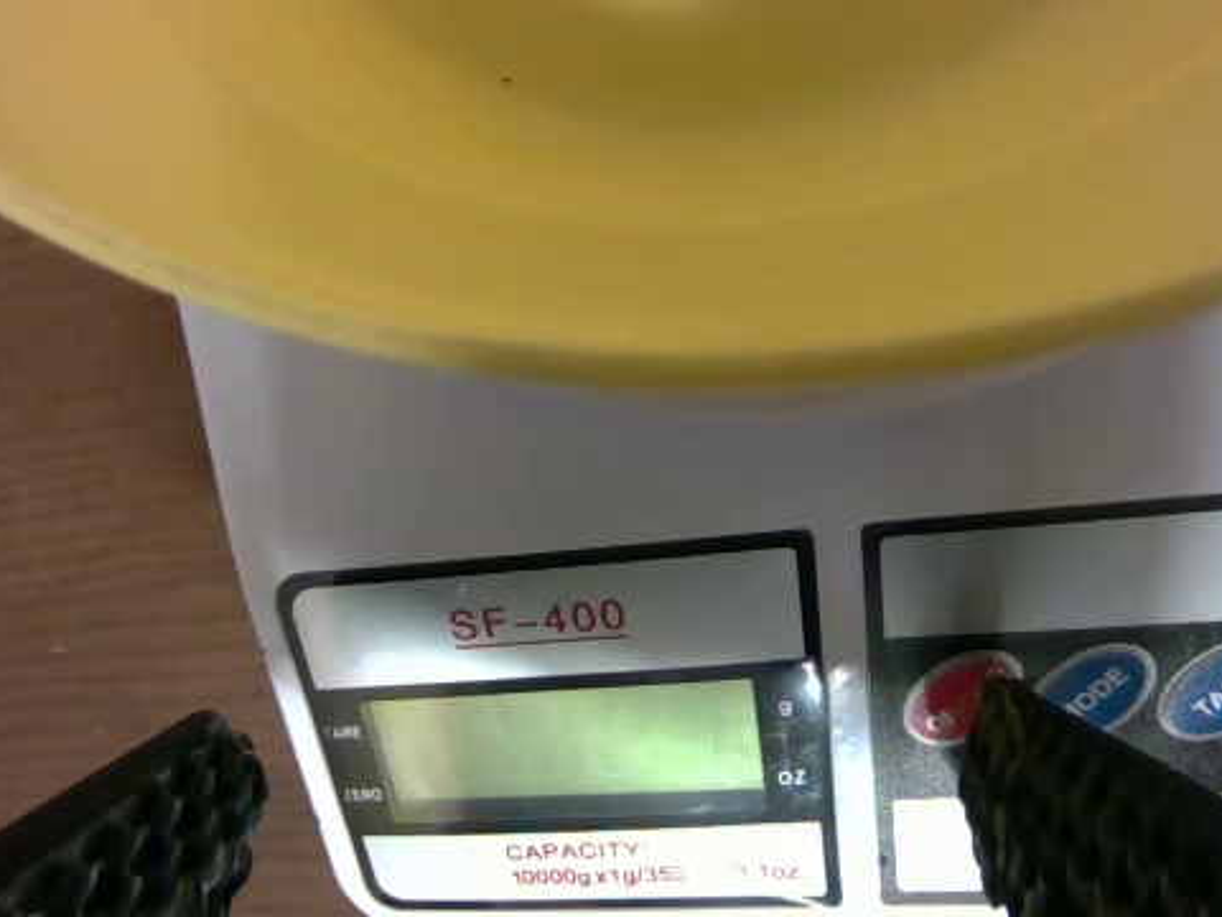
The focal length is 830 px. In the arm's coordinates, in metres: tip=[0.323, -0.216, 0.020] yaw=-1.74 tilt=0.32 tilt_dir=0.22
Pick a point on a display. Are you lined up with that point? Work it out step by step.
Display: pixel (558, 747)
Going straight down, the gripper lands at: (607, 709)
Offset right in the image ~ -0.007 m
Offset up in the image ~ -0.006 m
Image right, in the arm's axes = (cos(yaw), sin(yaw)) = (cos(-1.74), sin(-1.74)) = (-0.168, -0.986)
Image up, in the arm's axes = (-sin(yaw), cos(yaw)) = (0.986, -0.168)
Move = offset right * image right + offset up * image up = -0.007 * (-0.168, -0.986) + (-0.006) * (0.986, -0.168) = (-0.005, 0.008) m
Target = tip + move = (0.323, -0.216) + (-0.005, 0.008) = (0.318, -0.208) m
Length of the move = sqrt((-0.005)**2 + 0.008**2) = 0.009 m
Lined up (within 0.02 m)? 0.009 < 0.02, so yes
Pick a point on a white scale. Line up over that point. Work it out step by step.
White scale: pixel (546, 459)
Going straight down, the gripper lands at: (607, 709)
Offset right in the image ~ -0.007 m
Offset up in the image ~ 0.033 m
Image right, in the arm's axes = (cos(yaw), sin(yaw)) = (cos(-1.74), sin(-1.74)) = (-0.168, -0.986)
Image up, in the arm's axes = (-sin(yaw), cos(yaw)) = (0.986, -0.168)
Move = offset right * image right + offset up * image up = -0.007 * (-0.168, -0.986) + 0.033 * (0.986, -0.168) = (0.034, 0.001) m
Target = tip + move = (0.323, -0.216) + (0.034, 0.001) = (0.357, -0.215) m
Length of the move = sqrt(0.034**2 + 0.001**2) = 0.034 m
Lined up already (within 0.02 m)? 0.034 >= 0.02, so no
